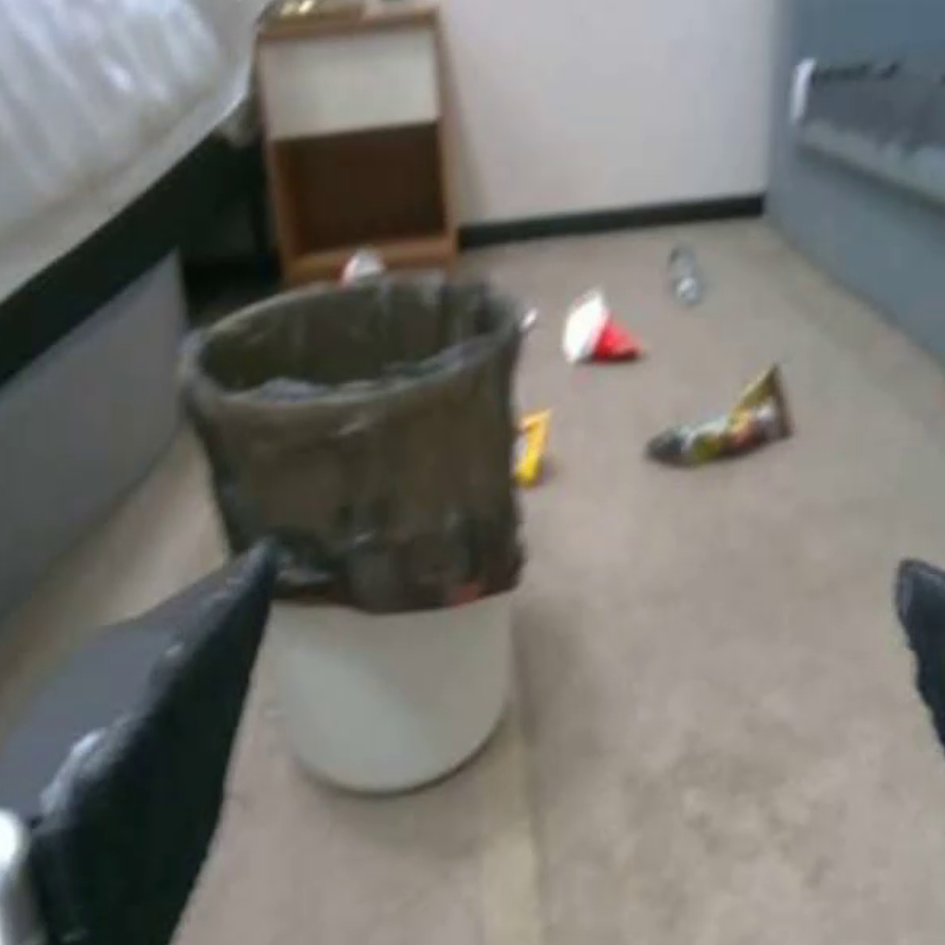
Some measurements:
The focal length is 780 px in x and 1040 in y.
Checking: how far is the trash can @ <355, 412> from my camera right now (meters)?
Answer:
The trash can @ <355, 412> sits about 0.465 meters away.
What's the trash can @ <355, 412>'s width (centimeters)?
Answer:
Somewhere near 20.2 centimeters.
